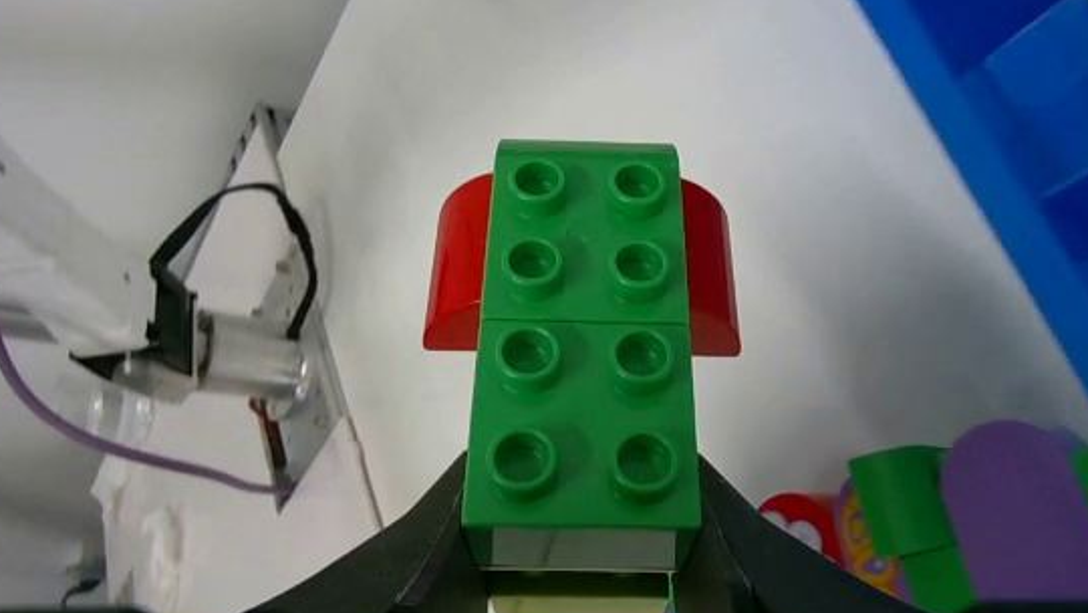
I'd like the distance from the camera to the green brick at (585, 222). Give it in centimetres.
Estimated at 12.8 cm.

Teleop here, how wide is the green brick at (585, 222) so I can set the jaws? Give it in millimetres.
Around 31 mm, I'd say.

